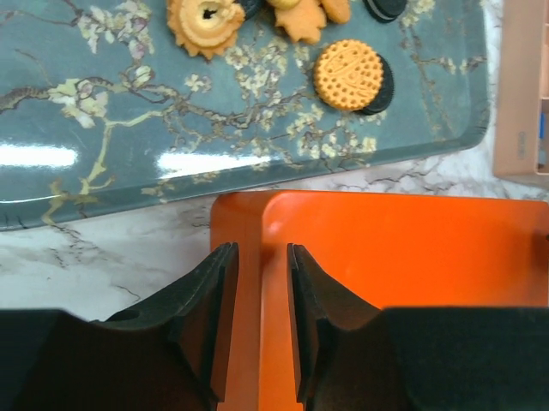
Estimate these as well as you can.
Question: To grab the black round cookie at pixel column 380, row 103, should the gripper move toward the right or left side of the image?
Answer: right

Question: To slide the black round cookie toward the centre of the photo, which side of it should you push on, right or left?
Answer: right

